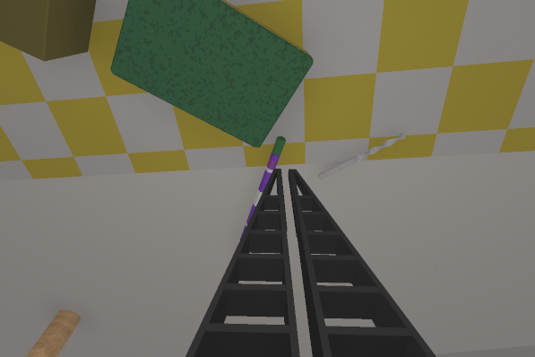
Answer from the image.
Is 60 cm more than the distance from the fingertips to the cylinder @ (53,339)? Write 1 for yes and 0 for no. 1
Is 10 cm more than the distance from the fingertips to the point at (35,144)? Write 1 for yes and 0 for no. 0
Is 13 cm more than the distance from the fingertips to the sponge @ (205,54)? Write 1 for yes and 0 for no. 1
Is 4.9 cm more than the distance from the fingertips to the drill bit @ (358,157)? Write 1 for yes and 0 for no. 0
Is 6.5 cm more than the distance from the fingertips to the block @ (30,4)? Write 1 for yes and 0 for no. 0
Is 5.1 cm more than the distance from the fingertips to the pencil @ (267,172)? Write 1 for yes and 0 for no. 0
